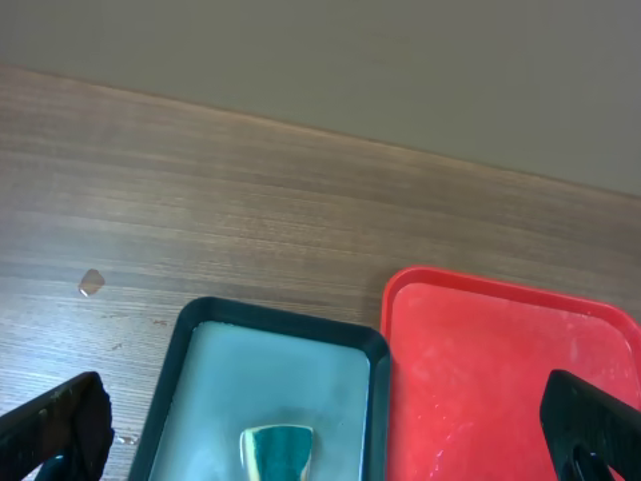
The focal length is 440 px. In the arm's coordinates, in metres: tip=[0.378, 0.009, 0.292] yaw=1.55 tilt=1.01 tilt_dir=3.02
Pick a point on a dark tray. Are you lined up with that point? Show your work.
Dark tray: pixel (223, 311)
Where the gripper would land if lowered straight down: (261, 474)
Offset right in the image ≈ -0.046 m
Offset up in the image ≈ 0.130 m
Image right, in the arm's axes = (cos(yaw), sin(yaw)) = (cos(1.55), sin(1.55)) = (0.021, 1.000)
Image up, in the arm's axes = (-sin(yaw), cos(yaw)) = (-1.000, 0.021)
Move = offset right * image right + offset up * image up = -0.046 * (0.021, 1.000) + 0.130 * (-1.000, 0.021) = (-0.131, -0.043) m
New position = tip + move = (0.378, 0.009) + (-0.131, -0.043) = (0.247, -0.034) m
Distance to move = sqrt((-0.131)^2 + (-0.043)^2) = 0.138 m
Lined up (within 0.02 m)? 0.138 >= 0.02, so no
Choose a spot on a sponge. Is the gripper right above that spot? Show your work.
Sponge: pixel (277, 445)
Where the gripper would land if lowered straight down: (261, 474)
Offset right in the image ≈ 0.010 m
Offset up in the image ≈ 0.018 m
Image right, in the arm's axes = (cos(yaw), sin(yaw)) = (cos(1.55), sin(1.55)) = (0.021, 1.000)
Image up, in the arm's axes = (-sin(yaw), cos(yaw)) = (-1.000, 0.021)
Move = offset right * image right + offset up * image up = 0.010 * (0.021, 1.000) + 0.018 * (-1.000, 0.021) = (-0.018, 0.010) m
New position = tip + move = (0.378, 0.009) + (-0.018, 0.010) = (0.360, 0.019) m
Distance to move = sqrt((-0.018)^2 + 0.010^2) = 0.021 m
Lined up (within 0.02 m)? 0.021 >= 0.02, so no
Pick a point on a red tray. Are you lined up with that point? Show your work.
Red tray: pixel (481, 333)
Where the gripper would land if lowered straight down: (261, 474)
Offset right in the image ≈ 0.214 m
Offset up in the image ≈ 0.132 m
Image right, in the arm's axes = (cos(yaw), sin(yaw)) = (cos(1.55), sin(1.55)) = (0.021, 1.000)
Image up, in the arm's axes = (-sin(yaw), cos(yaw)) = (-1.000, 0.021)
Move = offset right * image right + offset up * image up = 0.214 * (0.021, 1.000) + 0.132 * (-1.000, 0.021) = (-0.128, 0.217) m
New position = tip + move = (0.378, 0.009) + (-0.128, 0.217) = (0.250, 0.226) m
Distance to move = sqrt((-0.128)^2 + 0.217^2) = 0.252 m
Lined up (within 0.02 m)? 0.252 >= 0.02, so no
